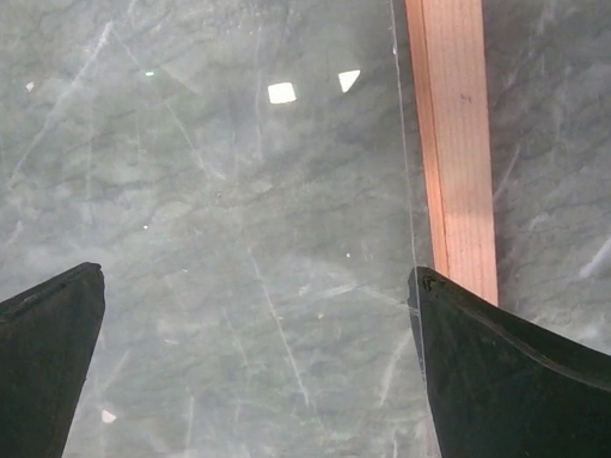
Query: Estimate the distance from the camera to the point at (x=44, y=120).
a: 61 mm
b: 205 mm
c: 112 mm
Result: b
Query: I need the depth offset of the point at (x=388, y=390) relative to the point at (x=371, y=203), please.
a: 86 mm
b: 9 mm
c: 19 mm
d: 41 mm
Result: d
Query: whether the point at (x=558, y=59) is farther from the viewer than the point at (x=31, y=415)
a: No
b: Yes
Result: b
Query: What distance separates the point at (x=109, y=20) from the camera?
a: 296 mm
b: 483 mm
c: 787 mm
d: 182 mm
Result: d
Query: Tell me how far into the scene the point at (x=182, y=202) sits, measured from the camera.
a: 212 mm
b: 321 mm
Result: a
